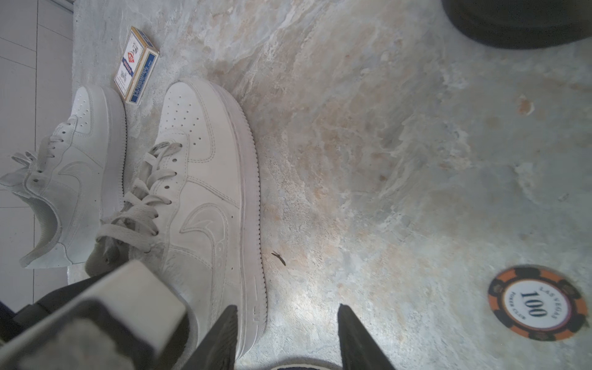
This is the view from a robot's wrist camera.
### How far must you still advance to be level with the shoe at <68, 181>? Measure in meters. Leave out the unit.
0.216

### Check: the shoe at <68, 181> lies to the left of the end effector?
Yes.

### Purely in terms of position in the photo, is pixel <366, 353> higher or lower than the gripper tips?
Lower.

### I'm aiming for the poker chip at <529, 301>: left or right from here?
right

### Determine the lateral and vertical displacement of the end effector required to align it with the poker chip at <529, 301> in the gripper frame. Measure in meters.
right by 0.147 / down by 0.022

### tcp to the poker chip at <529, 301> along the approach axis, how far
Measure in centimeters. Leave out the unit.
2.5

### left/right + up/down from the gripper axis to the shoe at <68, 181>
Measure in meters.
left by 0.321 / down by 0.030

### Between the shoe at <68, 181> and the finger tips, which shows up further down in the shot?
The finger tips.

